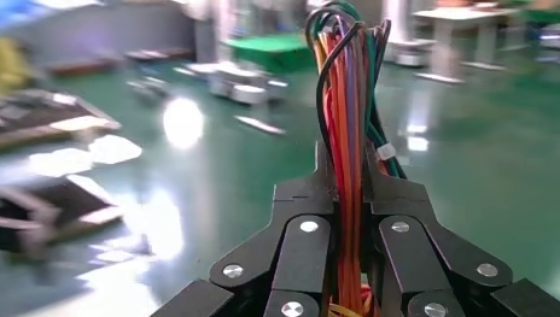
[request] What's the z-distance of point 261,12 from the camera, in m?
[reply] 4.526 m
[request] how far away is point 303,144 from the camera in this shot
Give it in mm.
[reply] 3685 mm
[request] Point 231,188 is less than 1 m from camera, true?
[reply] no
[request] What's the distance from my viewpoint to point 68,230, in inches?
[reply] 75.0 in
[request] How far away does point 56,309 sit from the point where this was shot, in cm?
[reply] 114.6 cm
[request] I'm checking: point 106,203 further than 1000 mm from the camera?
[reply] yes
